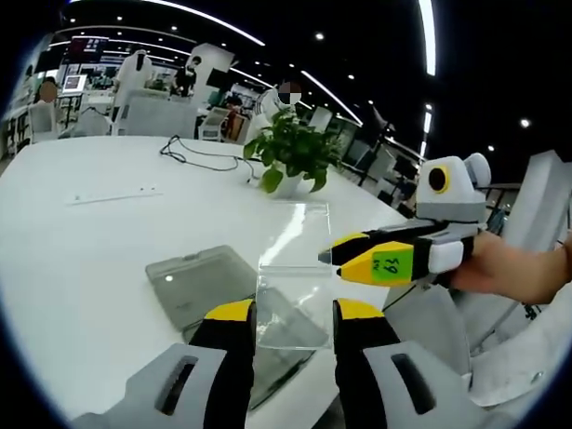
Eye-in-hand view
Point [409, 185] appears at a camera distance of 4368 mm.
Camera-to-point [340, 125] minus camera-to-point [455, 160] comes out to 4708 mm.
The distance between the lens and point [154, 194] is 425 mm.
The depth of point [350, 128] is 4778 mm.
